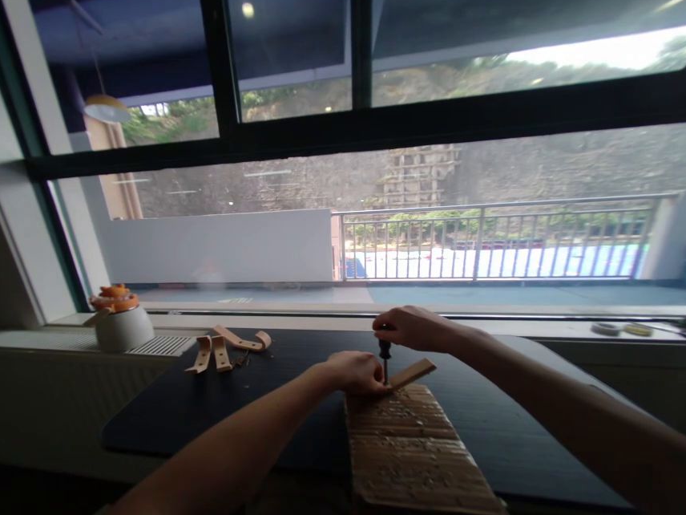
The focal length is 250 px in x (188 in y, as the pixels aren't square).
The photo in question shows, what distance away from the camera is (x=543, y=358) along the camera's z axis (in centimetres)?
55.4

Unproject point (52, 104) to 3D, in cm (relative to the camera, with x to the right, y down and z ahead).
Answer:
(-96.3, -67.8, 67.5)

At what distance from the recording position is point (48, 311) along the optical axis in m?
0.655

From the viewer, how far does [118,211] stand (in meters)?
3.075

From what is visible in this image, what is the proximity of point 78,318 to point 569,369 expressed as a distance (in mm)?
1367

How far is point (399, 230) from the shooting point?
3281 millimetres

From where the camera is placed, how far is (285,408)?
0.241 m

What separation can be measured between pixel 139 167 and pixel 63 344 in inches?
27.92

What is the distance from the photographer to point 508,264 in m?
3.489

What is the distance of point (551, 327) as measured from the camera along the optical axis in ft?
2.501

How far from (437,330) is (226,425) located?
0.248 metres

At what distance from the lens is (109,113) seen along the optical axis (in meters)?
1.610

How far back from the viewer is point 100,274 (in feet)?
2.748

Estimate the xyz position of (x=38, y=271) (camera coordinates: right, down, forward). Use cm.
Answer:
(-100.3, 5.8, 64.3)

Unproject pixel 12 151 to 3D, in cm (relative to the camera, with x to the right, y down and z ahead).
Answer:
(-97.3, -41.8, 57.2)
